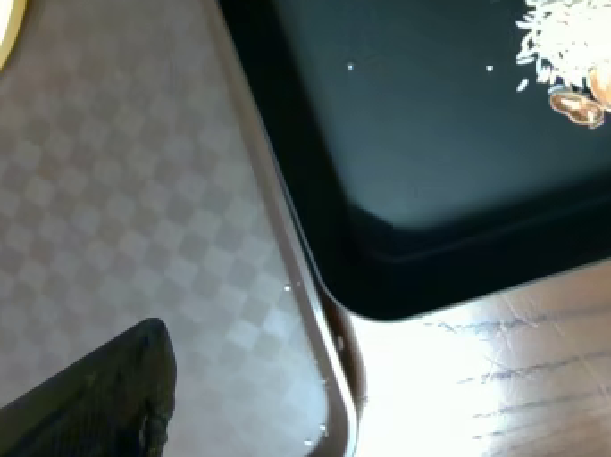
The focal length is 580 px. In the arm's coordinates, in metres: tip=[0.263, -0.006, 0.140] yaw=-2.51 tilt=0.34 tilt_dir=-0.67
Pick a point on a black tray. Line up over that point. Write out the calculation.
Black tray: at (461, 195)
Going straight down, the gripper lands at: (422, 203)
Error right in the picture ≈ 0.016 m
Error up in the picture ≈ 0.003 m
Picture right, in the arm's axes = (cos(yaw), sin(yaw)) = (cos(-2.51), sin(-2.51)) = (-0.807, -0.590)
Picture up, in the arm's axes = (-sin(yaw), cos(yaw)) = (0.590, -0.807)
Move = error right × picture right + error up × picture up = 0.016 × (-0.807, -0.590) + 0.003 × (0.590, -0.807) = (-0.011, -0.012) m
Target = tip + move = (0.263, -0.006) + (-0.011, -0.012) = (0.252, -0.018) m
Distance to move = √((-0.011)² + (-0.012)²) = 0.016 m
Lined up before the move (within 0.02 m)? 0.016 < 0.02, so yes
